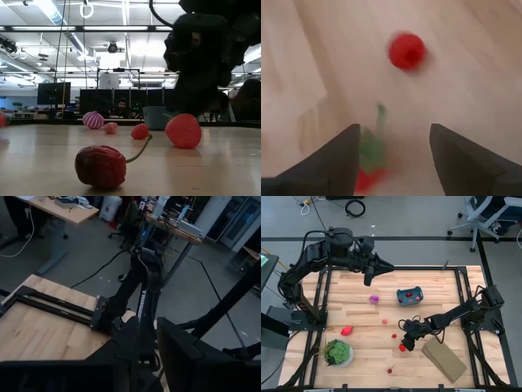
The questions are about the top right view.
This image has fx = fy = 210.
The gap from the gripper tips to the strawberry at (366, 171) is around 0.06 m.
